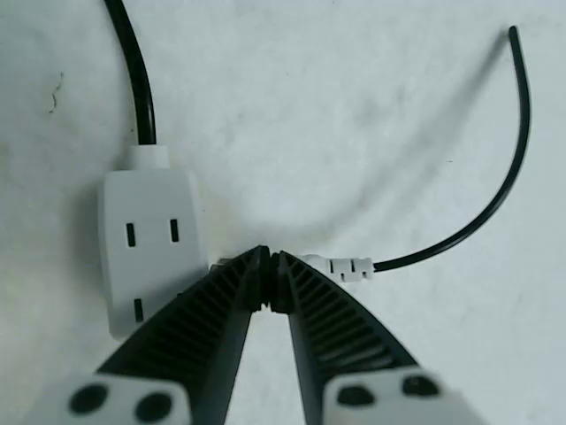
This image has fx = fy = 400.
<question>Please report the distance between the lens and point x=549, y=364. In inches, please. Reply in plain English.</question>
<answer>Somewhere near 9.8 inches.</answer>
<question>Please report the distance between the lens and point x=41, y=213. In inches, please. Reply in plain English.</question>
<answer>Somewhere near 5.5 inches.</answer>
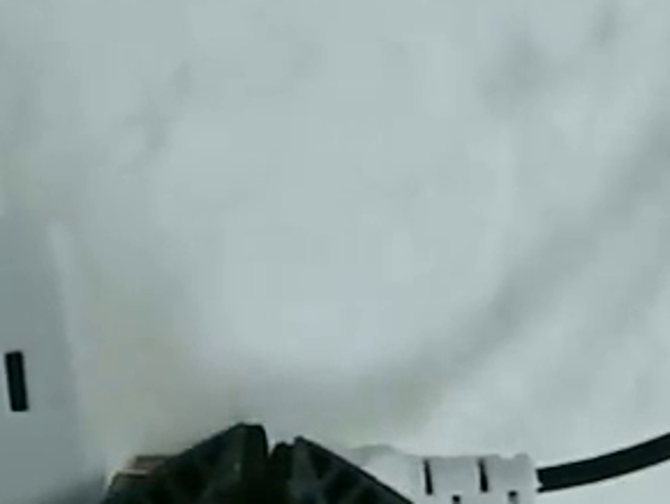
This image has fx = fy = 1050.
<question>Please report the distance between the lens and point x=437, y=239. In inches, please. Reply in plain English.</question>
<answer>Somewhere near 7.0 inches.</answer>
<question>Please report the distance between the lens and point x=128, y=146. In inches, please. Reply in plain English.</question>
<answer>Somewhere near 6.2 inches.</answer>
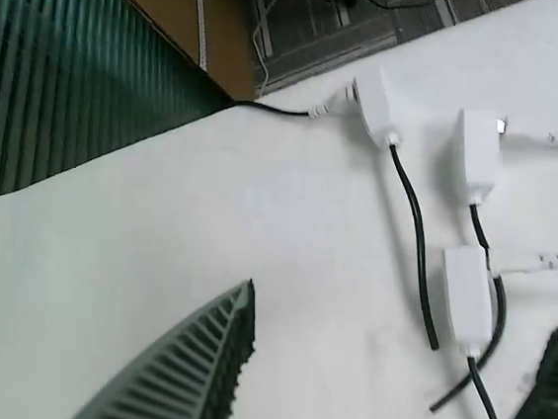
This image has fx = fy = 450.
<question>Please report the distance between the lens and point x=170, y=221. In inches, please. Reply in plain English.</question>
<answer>Somewhere near 13.2 inches.</answer>
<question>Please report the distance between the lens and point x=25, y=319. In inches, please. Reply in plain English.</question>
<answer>Somewhere near 14.3 inches.</answer>
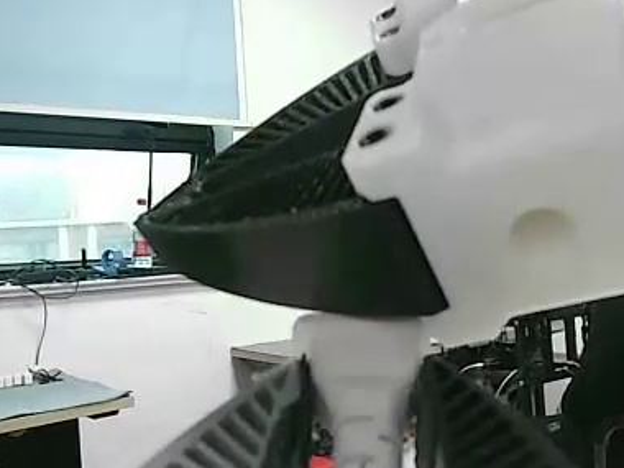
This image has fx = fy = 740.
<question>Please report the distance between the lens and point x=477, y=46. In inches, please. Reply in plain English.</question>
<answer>Somewhere near 4.1 inches.</answer>
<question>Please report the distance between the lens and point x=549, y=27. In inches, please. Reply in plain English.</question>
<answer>Somewhere near 4.0 inches.</answer>
